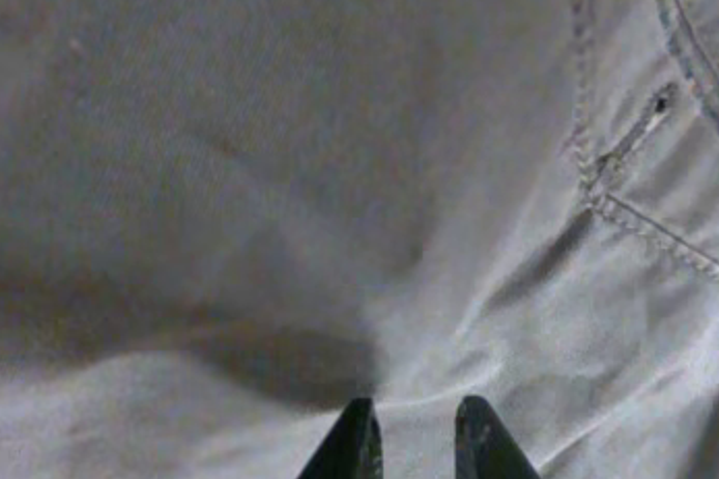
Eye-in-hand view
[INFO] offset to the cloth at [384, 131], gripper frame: Left: 6 mm, then up: 32 mm, then forward: 34 mm
